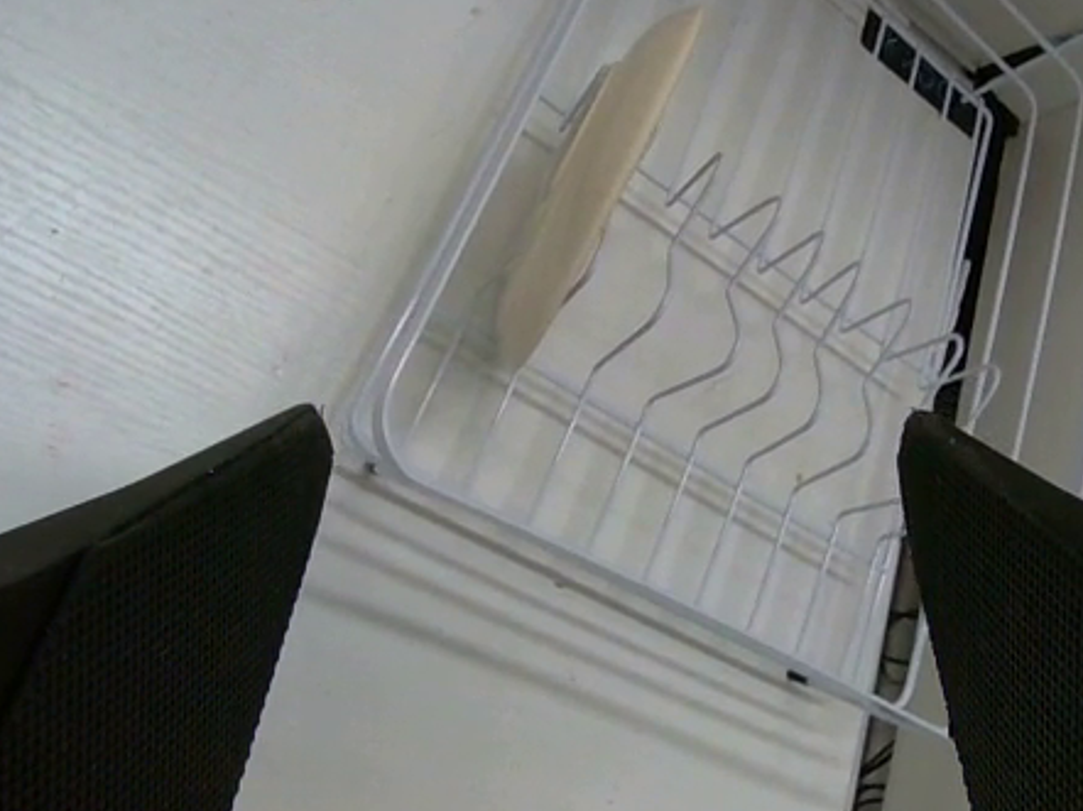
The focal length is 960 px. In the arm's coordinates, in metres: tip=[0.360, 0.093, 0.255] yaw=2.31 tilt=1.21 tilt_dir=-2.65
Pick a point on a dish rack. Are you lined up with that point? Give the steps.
Dish rack: at (694, 437)
Going straight down, the gripper lands at: (274, 504)
Gap right in the picture ≈ 0.189 m
Gap up in the picture ≈ 0.039 m
Picture right, in the arm's axes = (cos(yaw), sin(yaw)) = (cos(2.31), sin(2.31)) = (-0.674, 0.739)
Picture up, in the arm's axes = (-sin(yaw), cos(yaw)) = (-0.739, -0.674)
Move = gap right · picture right + gap up · picture up = 0.189 · (-0.674, 0.739) + 0.039 · (-0.739, -0.674) = (-0.156, 0.113) m
New position = tip + move = (0.360, 0.093) + (-0.156, 0.113) = (0.204, 0.206) m
Length of the move = √((-0.156)² + 0.113²) = 0.193 m
Lined up (within 0.02 m)? 0.193 ≥ 0.02, so no
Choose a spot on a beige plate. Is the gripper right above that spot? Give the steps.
Beige plate: at (601, 155)
Going straight down, the gripper lands at: (274, 504)
Gap right in the picture ≈ 0.058 m
Gap up in the picture ≈ 0.101 m
Picture right, in the arm's axes = (cos(yaw), sin(yaw)) = (cos(2.31), sin(2.31)) = (-0.674, 0.739)
Picture up, in the arm's axes = (-sin(yaw), cos(yaw)) = (-0.739, -0.674)
Move = gap right · picture right + gap up · picture up = 0.058 · (-0.674, 0.739) + 0.101 · (-0.739, -0.674) = (-0.114, -0.025) m
New position = tip + move = (0.360, 0.093) + (-0.114, -0.025) = (0.246, 0.068) m
Length of the move = √((-0.114)² + (-0.025)²) = 0.117 m
Lined up (within 0.02 m)? 0.117 ≥ 0.02, so no
